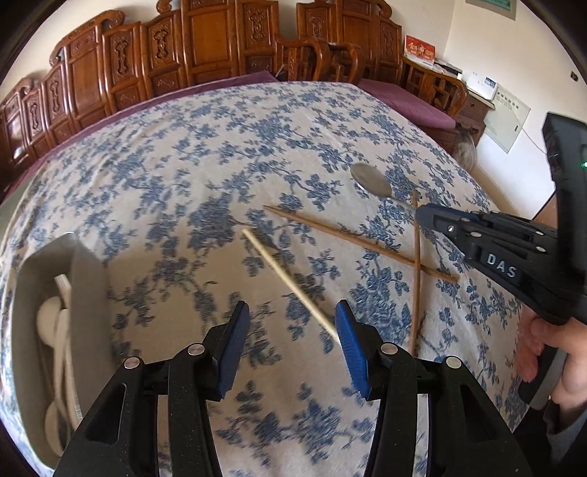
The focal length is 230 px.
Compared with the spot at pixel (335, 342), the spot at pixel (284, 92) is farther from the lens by 0.275 m.
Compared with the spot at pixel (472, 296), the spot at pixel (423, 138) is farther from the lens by 0.182 m.
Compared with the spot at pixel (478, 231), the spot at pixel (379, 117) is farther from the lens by 0.277 m.
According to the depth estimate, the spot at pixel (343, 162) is 0.273 m from the camera.
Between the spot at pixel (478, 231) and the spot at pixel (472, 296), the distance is 0.111 m.
